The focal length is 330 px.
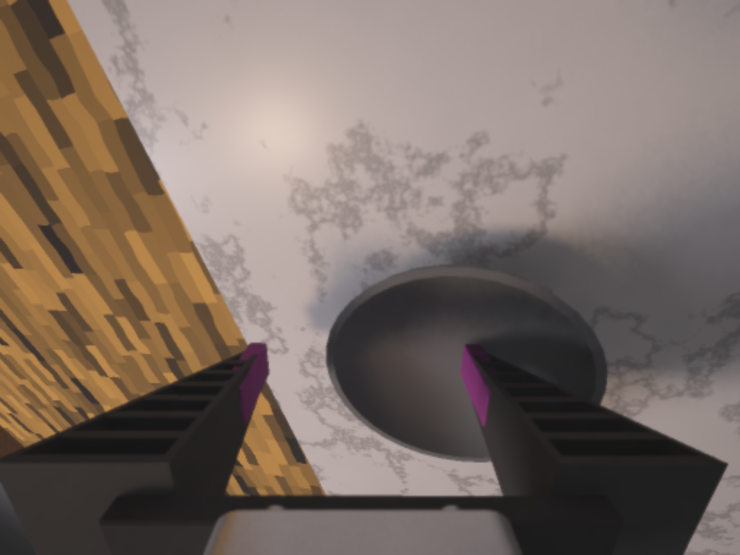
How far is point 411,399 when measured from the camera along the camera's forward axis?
0.149m

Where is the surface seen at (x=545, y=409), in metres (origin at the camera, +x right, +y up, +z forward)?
(0.049, -0.037, 0.092)

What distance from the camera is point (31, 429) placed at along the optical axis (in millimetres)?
298

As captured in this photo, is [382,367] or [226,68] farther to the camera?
[382,367]

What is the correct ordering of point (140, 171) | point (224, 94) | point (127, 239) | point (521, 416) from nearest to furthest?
point (521, 416), point (224, 94), point (140, 171), point (127, 239)

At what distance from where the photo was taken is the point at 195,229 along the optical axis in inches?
5.41

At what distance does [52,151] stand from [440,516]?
7.34 inches

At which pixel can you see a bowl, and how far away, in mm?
(428, 340), 135 mm

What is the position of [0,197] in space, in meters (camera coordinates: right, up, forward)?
(-0.173, 0.038, 0.155)

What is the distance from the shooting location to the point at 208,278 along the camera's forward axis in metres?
0.152

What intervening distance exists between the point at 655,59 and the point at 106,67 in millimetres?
161

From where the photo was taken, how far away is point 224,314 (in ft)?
0.534

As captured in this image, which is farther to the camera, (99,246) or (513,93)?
(99,246)

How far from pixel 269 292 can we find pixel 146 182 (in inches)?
2.55

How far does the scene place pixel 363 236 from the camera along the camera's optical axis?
0.122 metres

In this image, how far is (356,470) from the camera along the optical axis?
20.8 centimetres

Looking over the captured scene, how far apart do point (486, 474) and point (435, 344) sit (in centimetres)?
9.8

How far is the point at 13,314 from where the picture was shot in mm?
205
